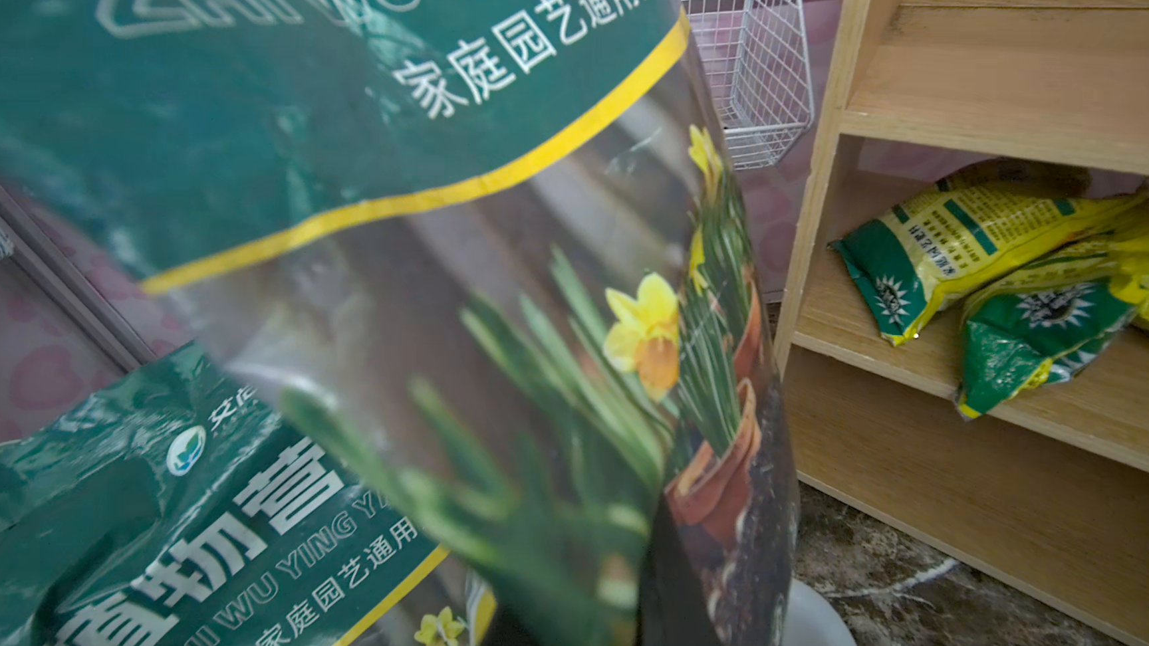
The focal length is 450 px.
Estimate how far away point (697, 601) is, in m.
0.06
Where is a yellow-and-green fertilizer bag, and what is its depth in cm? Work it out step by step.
Pixel: (1003, 209)
Edge pixels: (960, 170), (1014, 268)
Apparent span = √((1014 − 960)² + (268 − 170)²) = 112 px
Physical span ≈ 7.4 cm
Distance = focal length × physical span ÷ apparent span = 450 × 7.4 ÷ 112 = 29.7 cm
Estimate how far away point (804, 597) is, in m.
0.26
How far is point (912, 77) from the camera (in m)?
0.26
